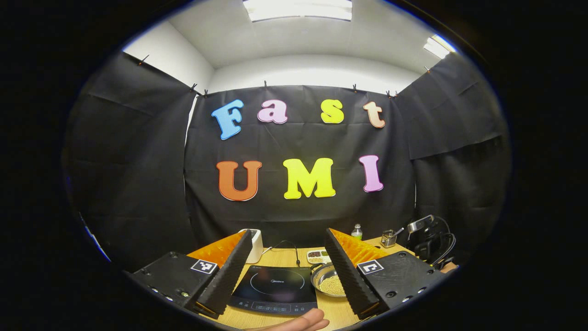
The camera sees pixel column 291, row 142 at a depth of 101.5 centimetres.
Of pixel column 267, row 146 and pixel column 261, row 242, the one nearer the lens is pixel column 261, row 242.
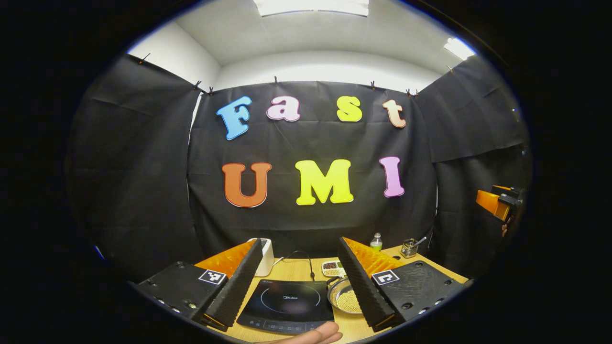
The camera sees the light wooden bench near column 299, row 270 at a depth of 60.7 centimetres.
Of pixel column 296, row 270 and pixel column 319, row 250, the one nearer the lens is pixel column 296, row 270.
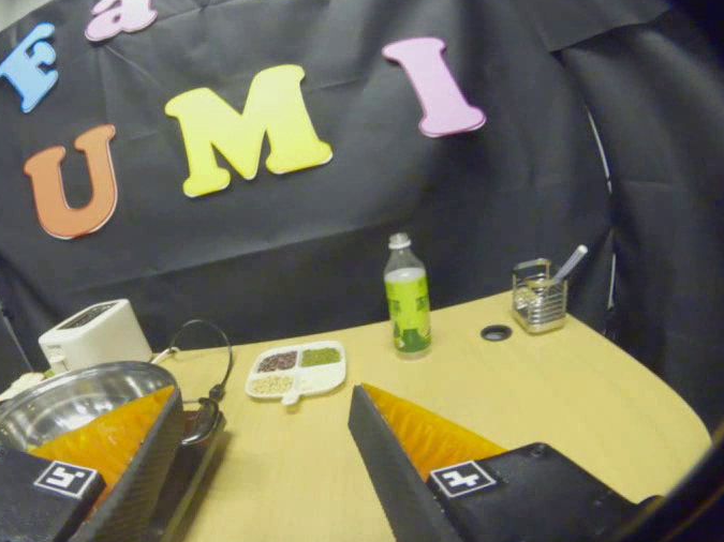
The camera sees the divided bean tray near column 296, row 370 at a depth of 52.6 centimetres.
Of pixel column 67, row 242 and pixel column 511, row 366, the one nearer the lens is pixel column 511, row 366.
